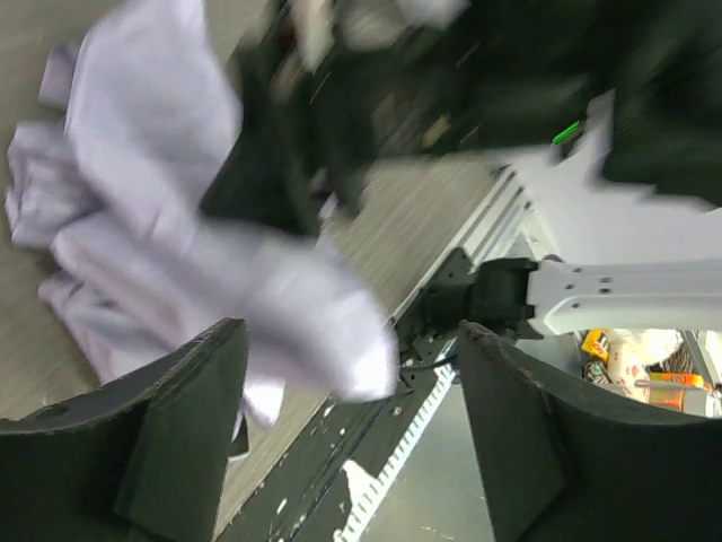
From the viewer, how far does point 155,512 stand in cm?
8.1

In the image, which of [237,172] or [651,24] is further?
[237,172]

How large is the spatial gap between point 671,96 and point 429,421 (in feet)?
1.45

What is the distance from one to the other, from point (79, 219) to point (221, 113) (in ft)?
0.41

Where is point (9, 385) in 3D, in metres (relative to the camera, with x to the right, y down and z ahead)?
(-0.230, 0.073, 0.286)

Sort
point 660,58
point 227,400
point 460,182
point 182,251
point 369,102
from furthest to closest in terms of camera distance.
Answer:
1. point 460,182
2. point 182,251
3. point 369,102
4. point 660,58
5. point 227,400

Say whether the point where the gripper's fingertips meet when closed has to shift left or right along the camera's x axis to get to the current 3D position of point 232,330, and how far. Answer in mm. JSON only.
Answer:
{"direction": "left", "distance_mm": 36}

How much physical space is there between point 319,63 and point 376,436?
0.39 metres

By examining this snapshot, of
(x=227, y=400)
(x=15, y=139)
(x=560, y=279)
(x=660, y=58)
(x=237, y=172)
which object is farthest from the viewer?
(x=560, y=279)

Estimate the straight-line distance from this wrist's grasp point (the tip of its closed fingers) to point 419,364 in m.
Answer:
0.39

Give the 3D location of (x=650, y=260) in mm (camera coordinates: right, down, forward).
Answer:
(446, -20, 679)

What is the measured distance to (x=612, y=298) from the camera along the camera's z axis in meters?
0.37

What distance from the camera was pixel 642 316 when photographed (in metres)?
0.36

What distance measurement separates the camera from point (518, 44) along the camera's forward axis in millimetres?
153

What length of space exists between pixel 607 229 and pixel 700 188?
59.1 cm

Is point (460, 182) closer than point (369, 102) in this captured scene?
No

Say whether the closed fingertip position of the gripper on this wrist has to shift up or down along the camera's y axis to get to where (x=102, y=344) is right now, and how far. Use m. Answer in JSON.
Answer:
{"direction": "down", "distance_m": 0.033}

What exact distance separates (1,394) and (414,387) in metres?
0.38

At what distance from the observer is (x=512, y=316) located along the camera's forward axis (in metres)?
0.42

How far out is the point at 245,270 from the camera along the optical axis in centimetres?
24.6

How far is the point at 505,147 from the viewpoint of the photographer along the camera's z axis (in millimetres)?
193

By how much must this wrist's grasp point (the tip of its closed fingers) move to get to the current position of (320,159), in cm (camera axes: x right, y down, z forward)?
(-1.6, -7.1, 5.5)

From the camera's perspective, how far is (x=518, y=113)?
0.590 ft

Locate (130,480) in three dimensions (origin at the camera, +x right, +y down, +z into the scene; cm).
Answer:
(-3.8, 3.4, 7.2)

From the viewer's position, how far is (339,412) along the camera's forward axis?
17.64 inches

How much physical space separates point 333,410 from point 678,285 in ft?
1.05

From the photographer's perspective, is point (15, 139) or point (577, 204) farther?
point (577, 204)
